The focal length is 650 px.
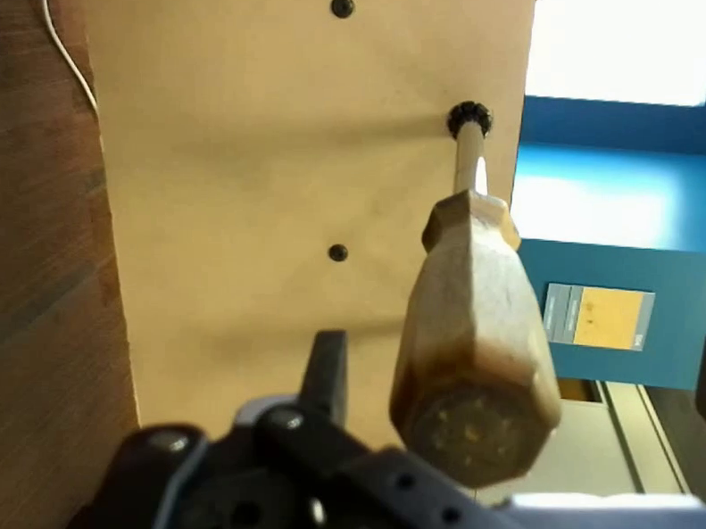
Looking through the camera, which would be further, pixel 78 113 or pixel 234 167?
pixel 78 113

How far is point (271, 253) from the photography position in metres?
0.506

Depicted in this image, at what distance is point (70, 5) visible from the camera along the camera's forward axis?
1.541 meters

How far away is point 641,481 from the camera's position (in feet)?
11.521

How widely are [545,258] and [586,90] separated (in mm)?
1567

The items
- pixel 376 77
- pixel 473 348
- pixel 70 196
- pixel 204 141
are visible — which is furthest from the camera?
pixel 70 196

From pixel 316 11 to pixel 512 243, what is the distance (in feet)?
0.878

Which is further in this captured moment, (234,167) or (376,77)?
(234,167)

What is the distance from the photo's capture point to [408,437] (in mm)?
137

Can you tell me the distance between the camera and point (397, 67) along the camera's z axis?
43.5cm

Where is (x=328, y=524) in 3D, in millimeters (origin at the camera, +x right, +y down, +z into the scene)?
(-4, 39, 97)

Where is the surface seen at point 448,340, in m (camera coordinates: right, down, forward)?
(0.020, 0.016, 0.138)

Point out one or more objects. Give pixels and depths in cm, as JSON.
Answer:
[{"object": "rod", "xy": [470, 153], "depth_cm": 34.0}]

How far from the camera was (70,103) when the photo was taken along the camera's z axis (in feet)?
5.153

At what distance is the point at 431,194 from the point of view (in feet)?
1.526

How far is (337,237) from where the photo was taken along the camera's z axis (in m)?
0.490

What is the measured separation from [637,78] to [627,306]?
1631 mm

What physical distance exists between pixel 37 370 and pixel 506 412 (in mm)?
1613
